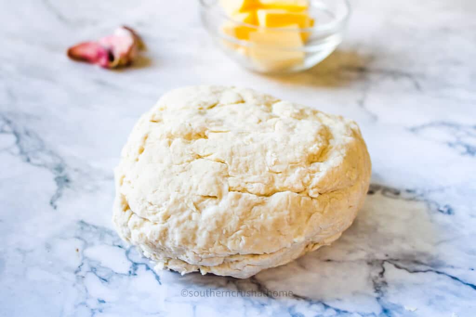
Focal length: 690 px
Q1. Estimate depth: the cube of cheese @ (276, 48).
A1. 53 centimetres

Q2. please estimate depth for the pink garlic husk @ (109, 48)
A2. 57 centimetres

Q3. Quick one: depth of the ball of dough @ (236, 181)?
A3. 40 centimetres

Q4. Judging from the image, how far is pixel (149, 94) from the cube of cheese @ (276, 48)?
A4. 11 centimetres

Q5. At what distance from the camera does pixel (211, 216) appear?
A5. 39 centimetres

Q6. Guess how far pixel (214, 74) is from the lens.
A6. 57 centimetres

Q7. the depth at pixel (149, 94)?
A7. 54 centimetres

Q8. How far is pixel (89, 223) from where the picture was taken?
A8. 44 centimetres

